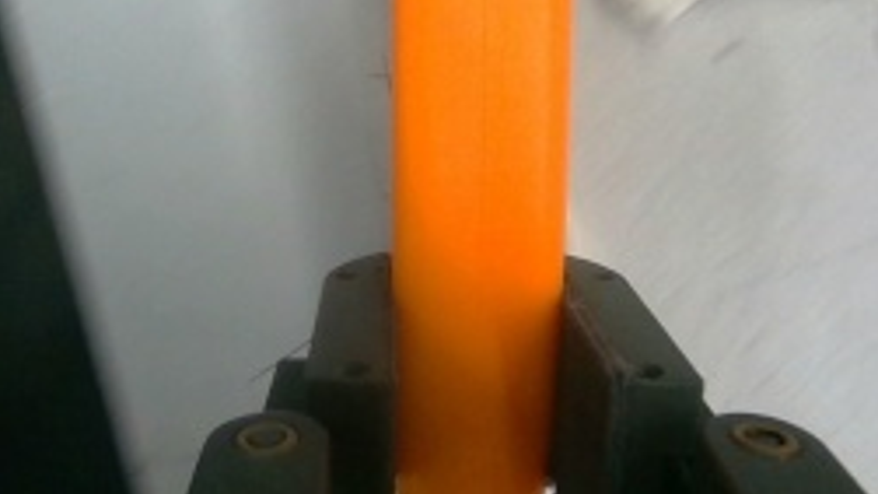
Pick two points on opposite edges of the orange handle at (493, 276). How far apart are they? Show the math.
Physical size ~ 2.0 cm
Endpoints: (397, 276), (561, 276)
Size in the image = 561 - 397 = 164 px
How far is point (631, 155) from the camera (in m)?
0.166
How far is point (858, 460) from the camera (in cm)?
16.2
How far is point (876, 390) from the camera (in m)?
0.162
